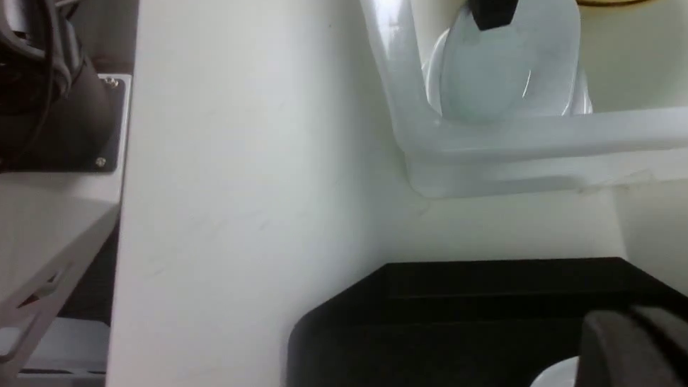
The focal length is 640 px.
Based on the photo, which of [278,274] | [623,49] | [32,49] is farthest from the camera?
[623,49]

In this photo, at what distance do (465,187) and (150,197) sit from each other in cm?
23.4

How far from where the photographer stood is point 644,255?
0.475m

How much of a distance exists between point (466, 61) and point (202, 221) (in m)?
0.222

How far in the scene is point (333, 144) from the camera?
0.507 metres

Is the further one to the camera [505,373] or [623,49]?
[623,49]

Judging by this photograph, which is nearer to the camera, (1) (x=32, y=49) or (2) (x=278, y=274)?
(1) (x=32, y=49)

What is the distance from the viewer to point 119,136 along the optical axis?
0.512 metres

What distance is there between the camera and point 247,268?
46.5cm

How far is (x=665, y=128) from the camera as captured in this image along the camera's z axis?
356mm

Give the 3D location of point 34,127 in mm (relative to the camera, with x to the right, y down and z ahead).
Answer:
(-193, -41, 422)

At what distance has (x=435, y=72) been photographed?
50.2 centimetres

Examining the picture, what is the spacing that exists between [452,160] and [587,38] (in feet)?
0.919

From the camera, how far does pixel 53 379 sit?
2.235 feet

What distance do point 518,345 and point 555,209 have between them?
11.2 cm

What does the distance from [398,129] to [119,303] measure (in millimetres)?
236

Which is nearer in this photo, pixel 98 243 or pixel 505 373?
pixel 505 373

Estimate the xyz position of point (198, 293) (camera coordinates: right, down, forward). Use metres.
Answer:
(-0.101, 0.070, 0.458)

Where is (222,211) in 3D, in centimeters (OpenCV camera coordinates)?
(-8.9, 1.3, 48.3)

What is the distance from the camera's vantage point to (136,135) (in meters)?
0.507

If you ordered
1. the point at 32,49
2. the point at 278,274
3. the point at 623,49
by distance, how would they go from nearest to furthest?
the point at 32,49
the point at 278,274
the point at 623,49

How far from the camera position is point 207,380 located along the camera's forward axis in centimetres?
43.4

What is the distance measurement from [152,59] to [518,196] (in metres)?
0.313
